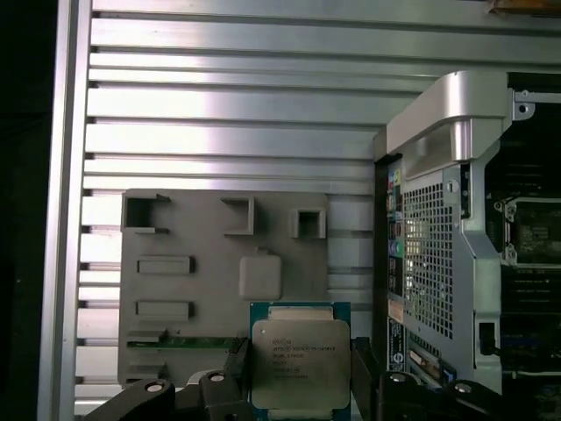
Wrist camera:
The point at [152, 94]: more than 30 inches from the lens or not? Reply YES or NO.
NO
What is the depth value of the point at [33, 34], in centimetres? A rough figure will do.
119 centimetres
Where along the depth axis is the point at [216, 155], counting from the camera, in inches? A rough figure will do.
15 inches
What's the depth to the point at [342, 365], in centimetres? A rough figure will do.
15 centimetres
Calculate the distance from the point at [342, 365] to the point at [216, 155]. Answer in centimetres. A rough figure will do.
28 centimetres
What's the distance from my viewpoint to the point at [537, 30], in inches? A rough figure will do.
16 inches
